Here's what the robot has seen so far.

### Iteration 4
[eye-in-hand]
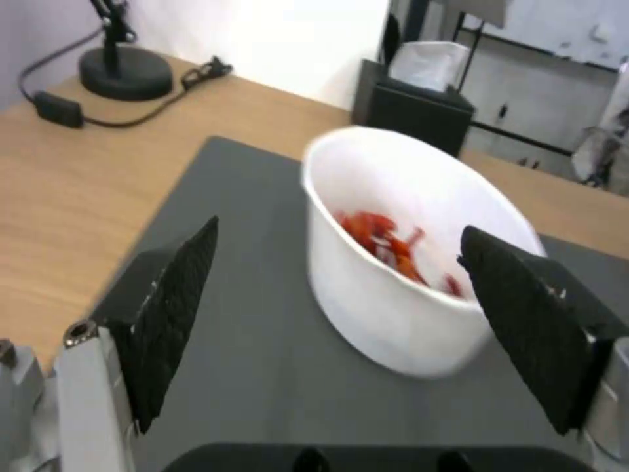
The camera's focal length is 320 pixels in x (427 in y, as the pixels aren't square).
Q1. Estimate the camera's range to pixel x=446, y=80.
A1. 60.2 centimetres.

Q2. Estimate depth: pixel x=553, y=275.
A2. 8.9 centimetres.

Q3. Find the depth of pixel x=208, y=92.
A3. 62.0 centimetres.

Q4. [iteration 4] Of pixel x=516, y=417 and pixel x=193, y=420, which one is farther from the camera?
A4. Pixel x=516, y=417.

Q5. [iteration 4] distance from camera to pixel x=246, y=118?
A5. 57.8 centimetres.


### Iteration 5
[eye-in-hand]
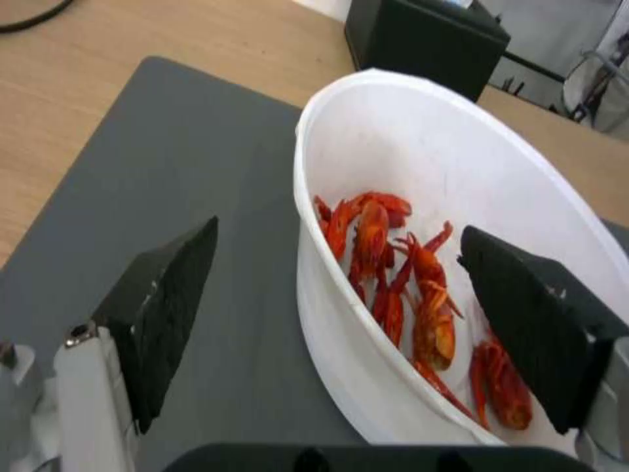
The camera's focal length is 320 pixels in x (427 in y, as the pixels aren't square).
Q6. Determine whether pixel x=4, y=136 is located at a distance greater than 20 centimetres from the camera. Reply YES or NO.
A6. YES.

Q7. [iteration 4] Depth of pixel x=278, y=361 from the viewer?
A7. 27.8 centimetres.

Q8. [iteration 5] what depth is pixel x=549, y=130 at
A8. 57.3 centimetres.

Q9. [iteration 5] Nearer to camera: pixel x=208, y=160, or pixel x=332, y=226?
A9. Pixel x=332, y=226.

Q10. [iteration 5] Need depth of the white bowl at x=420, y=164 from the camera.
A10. 29.3 centimetres.

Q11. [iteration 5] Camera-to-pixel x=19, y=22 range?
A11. 30.6 centimetres.

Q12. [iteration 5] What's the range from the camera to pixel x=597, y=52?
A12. 170.8 centimetres.

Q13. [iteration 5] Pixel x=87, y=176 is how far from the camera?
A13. 24.2 centimetres.

